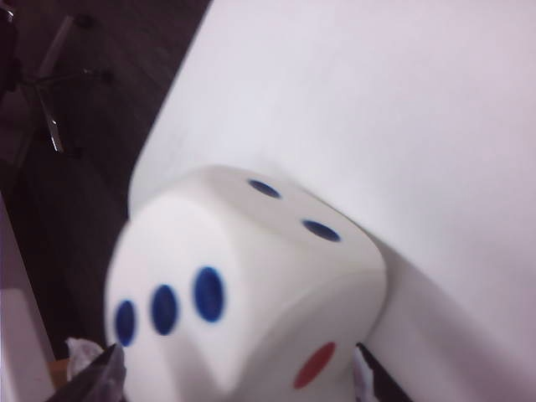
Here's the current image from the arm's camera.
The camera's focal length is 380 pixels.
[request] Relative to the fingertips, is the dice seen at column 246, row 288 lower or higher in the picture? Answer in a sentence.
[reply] The dice seen at column 246, row 288 is higher in the picture.
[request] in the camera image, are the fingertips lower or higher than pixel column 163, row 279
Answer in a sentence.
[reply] In the camera image, the fingertips appear lower than pixel column 163, row 279.
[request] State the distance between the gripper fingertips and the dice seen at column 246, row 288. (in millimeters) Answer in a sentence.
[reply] The straight-line distance between the gripper tips and the dice seen at column 246, row 288 is 15 mm.
